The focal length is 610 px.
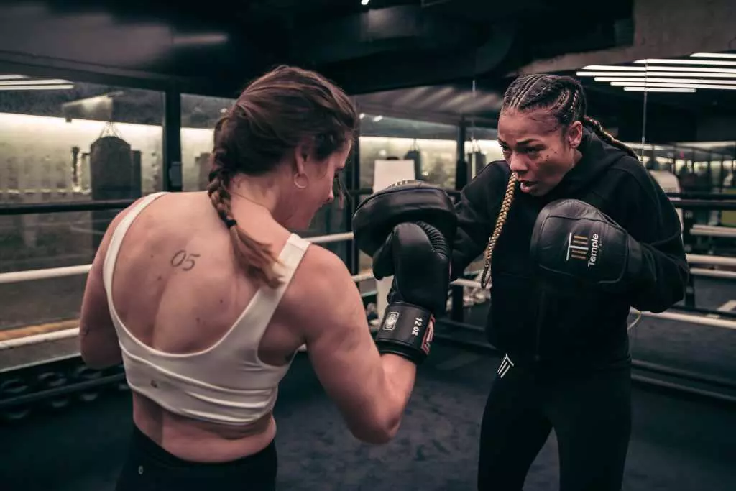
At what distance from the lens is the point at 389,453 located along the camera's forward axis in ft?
8.05

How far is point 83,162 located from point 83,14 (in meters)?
0.92

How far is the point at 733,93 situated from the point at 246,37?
300cm

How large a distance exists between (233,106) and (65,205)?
181 centimetres

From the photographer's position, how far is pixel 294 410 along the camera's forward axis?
9.48ft

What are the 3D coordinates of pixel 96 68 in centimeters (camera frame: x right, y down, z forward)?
(-145, -95, 326)

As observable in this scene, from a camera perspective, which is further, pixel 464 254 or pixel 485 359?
pixel 485 359

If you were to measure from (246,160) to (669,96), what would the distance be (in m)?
3.43

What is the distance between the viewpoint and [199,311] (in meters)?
0.77

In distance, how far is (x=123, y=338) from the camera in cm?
85

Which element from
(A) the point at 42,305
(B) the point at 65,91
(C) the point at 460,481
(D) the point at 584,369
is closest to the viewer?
(D) the point at 584,369

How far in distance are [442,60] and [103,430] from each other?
2839 mm

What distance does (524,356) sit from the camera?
54.6 inches

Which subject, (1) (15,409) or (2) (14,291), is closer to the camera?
(1) (15,409)

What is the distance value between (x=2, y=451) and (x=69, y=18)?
2091 mm

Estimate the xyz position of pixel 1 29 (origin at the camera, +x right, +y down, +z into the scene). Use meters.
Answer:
(-1.72, -1.01, 2.86)

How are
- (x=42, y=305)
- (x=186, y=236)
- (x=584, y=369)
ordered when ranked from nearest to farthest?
(x=186, y=236) < (x=584, y=369) < (x=42, y=305)

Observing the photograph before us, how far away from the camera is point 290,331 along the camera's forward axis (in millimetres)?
770

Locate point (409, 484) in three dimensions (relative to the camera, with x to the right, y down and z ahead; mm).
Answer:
(150, 868, 2205)

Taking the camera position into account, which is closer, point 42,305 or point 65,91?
point 65,91

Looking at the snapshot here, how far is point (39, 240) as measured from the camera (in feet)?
12.2

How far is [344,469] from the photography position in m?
2.31

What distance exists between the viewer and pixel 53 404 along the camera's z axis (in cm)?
282
